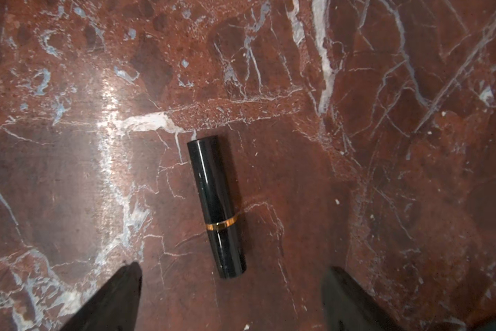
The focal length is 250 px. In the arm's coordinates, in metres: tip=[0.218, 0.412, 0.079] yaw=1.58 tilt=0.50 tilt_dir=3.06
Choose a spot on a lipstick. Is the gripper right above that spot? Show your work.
Lipstick: at (215, 207)
Where the gripper would land: (225, 232)
Offset right in the picture ~ -0.006 m
Offset up in the picture ~ 0.012 m
Picture right, in the arm's axes = (cos(yaw), sin(yaw)) = (cos(1.58), sin(1.58)) = (-0.009, 1.000)
Picture up, in the arm's axes = (-sin(yaw), cos(yaw)) = (-1.000, -0.009)
Move = offset right * picture right + offset up * picture up = -0.006 * (-0.009, 1.000) + 0.012 * (-1.000, -0.009) = (-0.012, -0.006) m
Goal = tip + move = (0.218, 0.412) + (-0.012, -0.006) = (0.206, 0.406) m
Length of the move = sqrt((-0.012)**2 + (-0.006)**2) = 0.013 m
Lined up (within 0.02 m)? 0.013 < 0.02, so yes
